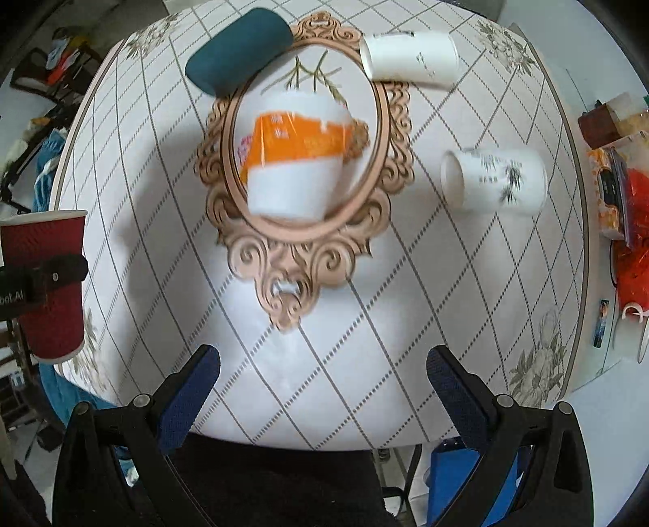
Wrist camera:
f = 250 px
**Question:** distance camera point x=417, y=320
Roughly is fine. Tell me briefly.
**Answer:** Measured from the camera, point x=417, y=320 is 21 cm away.

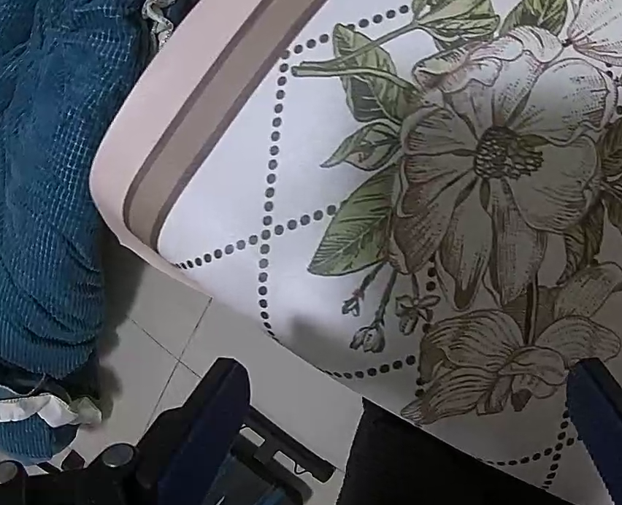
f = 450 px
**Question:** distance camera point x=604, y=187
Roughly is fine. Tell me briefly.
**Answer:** Measured from the camera, point x=604, y=187 is 13 cm away.

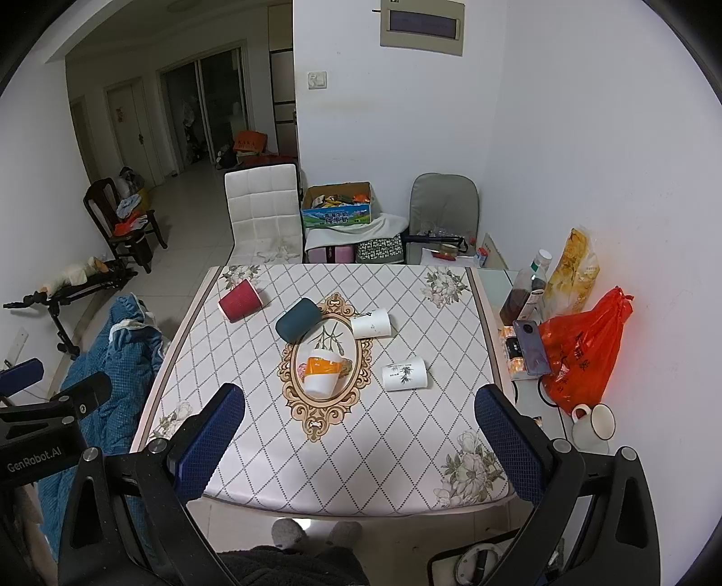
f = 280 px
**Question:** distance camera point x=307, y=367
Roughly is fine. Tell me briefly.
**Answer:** Measured from the camera, point x=307, y=367 is 55 cm away.

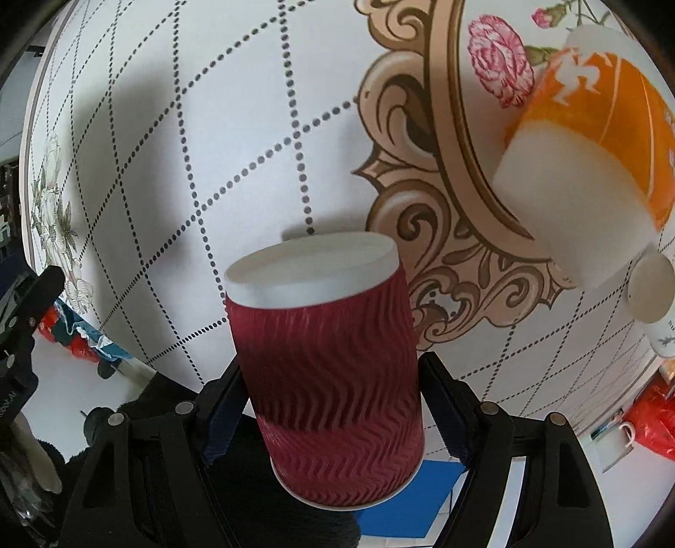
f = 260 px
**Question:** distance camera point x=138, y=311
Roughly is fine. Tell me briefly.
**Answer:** Measured from the camera, point x=138, y=311 is 16 cm away.

